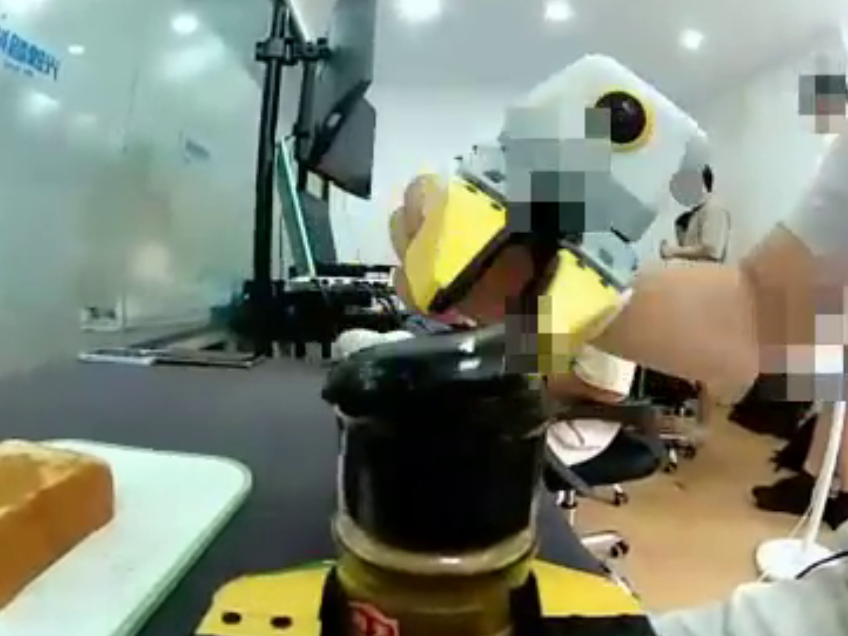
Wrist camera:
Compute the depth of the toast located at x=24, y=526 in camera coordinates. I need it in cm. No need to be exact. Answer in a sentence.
Relative to the camera, the toast located at x=24, y=526 sits at a depth of 15 cm.
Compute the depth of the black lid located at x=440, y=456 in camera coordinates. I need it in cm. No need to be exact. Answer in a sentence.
Relative to the camera, the black lid located at x=440, y=456 sits at a depth of 8 cm.
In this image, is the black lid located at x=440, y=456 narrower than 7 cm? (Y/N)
Y.
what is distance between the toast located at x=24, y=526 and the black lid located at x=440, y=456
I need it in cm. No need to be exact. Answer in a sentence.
In the real scene, the toast located at x=24, y=526 and the black lid located at x=440, y=456 are separated by 19 cm, point to point.
